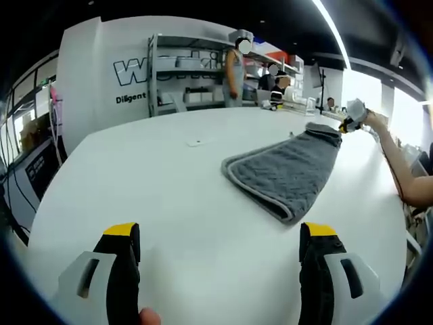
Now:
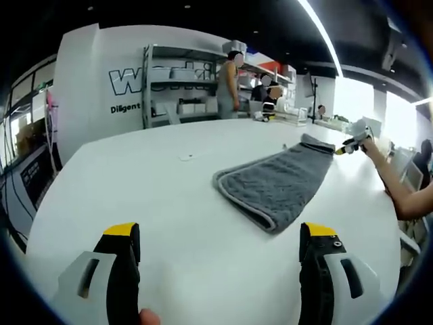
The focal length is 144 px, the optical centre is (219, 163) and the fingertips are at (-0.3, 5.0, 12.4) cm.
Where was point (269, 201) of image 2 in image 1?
[283, 190]
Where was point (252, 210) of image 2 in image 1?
[266, 199]
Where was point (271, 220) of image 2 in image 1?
[288, 209]
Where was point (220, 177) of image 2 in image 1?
[229, 164]
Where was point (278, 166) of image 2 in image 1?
[287, 153]
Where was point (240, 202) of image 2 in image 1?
[253, 191]
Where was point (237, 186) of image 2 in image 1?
[248, 173]
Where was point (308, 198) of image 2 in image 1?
[320, 186]
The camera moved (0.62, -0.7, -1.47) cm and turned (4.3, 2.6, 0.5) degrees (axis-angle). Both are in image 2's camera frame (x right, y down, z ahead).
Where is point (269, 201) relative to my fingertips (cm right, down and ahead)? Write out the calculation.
Same point in image 1: (283, 190)
Lens distortion: small
Without the rotation = (283, 190) rotated by (-4.3, -2.6, -0.5) degrees = (277, 200)
Disparity in x = 277 - 269 = 8 px, too small to triangulate
Depth: about 21.4 cm
Right of the camera: about 8.0 cm
Down from the camera: about 6.2 cm
Offset = (right, down, depth) - fingertips = (8.0, 6.2, 21.4) - (-0.3, 5.0, 12.4) = (8.3, 1.2, 9.0) cm
Between the fingers? no
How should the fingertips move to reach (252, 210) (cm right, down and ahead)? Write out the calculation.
Same point in image 1: (266, 199)
Lens distortion: small
Without the rotation = (266, 199) rotated by (-4.3, -2.6, -0.5) degrees = (260, 210)
Disparity in x = 260 - 252 = 8 px, too small to triangulate
Depth: about 19.3 cm
Right of the camera: about 4.7 cm
Down from the camera: about 6.7 cm
Offset = (right, down, depth) - fingertips = (4.7, 6.7, 19.3) - (-0.3, 5.0, 12.4) = (5.0, 1.7, 6.9) cm
Between the fingers? no
